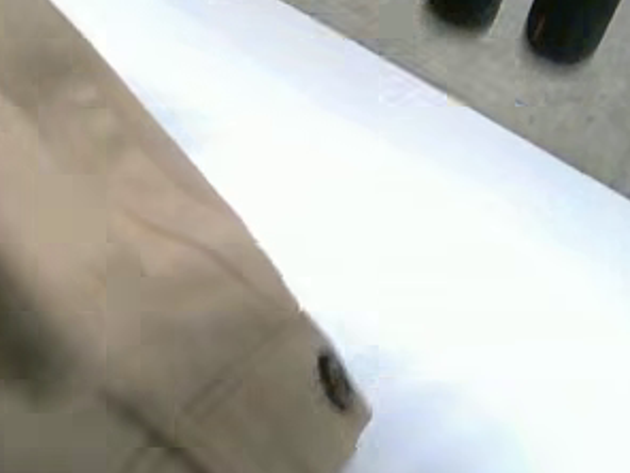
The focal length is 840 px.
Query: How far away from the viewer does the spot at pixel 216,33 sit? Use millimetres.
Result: 660 mm
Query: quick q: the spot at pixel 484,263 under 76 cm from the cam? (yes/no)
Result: Yes
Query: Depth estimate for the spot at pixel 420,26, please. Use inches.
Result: 28.6 in
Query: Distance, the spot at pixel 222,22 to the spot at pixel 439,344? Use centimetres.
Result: 41.7 cm
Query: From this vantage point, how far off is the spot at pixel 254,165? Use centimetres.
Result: 46.4 cm
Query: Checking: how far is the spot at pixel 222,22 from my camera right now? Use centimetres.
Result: 69.4 cm
